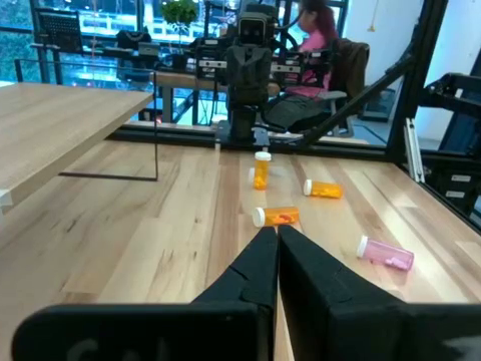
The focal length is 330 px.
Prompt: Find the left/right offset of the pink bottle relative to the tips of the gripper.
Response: It's 17 cm right.

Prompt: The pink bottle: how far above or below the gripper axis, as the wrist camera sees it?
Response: Around 17 cm down, I think.

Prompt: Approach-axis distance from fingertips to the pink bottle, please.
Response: About 25 cm.

